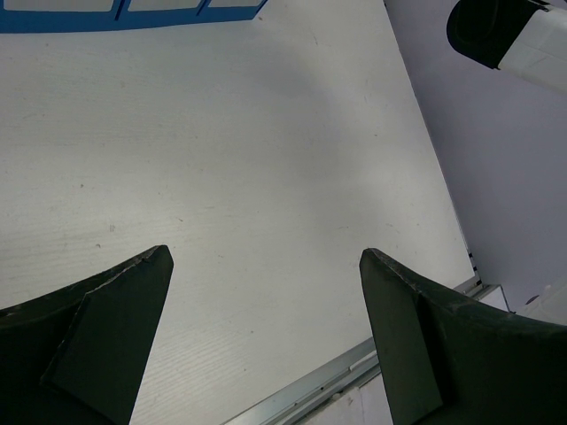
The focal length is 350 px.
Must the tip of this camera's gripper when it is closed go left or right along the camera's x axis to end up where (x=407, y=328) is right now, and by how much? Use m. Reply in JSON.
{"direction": "right", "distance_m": 0.041}

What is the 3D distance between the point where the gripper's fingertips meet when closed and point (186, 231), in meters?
0.224

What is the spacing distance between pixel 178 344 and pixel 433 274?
46.5cm

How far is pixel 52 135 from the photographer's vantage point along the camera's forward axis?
0.303 metres

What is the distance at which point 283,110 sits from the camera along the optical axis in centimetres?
48.4

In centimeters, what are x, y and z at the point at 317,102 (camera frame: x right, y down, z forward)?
(6.3, -17.5, 53.4)

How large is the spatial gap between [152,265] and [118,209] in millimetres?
217

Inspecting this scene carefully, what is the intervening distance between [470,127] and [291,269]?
0.554 metres

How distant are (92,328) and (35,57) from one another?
1.077ft

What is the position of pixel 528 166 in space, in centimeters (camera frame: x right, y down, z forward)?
(48.3, -9.6, 66.0)

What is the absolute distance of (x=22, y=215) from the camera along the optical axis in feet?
0.905

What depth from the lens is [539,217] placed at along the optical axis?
66.0 cm

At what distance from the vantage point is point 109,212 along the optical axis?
1.036ft

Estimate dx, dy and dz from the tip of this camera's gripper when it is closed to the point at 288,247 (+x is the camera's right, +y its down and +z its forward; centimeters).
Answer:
(2.0, 2.2, 28.0)

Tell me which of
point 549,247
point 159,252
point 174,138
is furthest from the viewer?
point 549,247

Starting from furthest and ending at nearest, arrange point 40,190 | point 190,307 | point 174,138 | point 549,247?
point 549,247 > point 174,138 > point 190,307 > point 40,190

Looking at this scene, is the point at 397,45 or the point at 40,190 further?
the point at 397,45

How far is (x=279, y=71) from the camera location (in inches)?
19.64

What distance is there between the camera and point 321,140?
51.6cm

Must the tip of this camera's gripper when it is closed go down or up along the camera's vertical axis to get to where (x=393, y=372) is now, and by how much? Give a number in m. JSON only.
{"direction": "down", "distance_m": 0.032}

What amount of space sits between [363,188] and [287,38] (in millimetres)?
258

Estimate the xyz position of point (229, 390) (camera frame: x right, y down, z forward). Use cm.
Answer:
(-4.6, 17.3, 34.1)

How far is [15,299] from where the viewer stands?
260mm

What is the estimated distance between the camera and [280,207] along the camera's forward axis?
43.7 cm

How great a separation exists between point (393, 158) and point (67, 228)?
52.3 cm

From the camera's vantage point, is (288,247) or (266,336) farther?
(288,247)

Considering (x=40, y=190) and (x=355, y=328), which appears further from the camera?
(x=355, y=328)
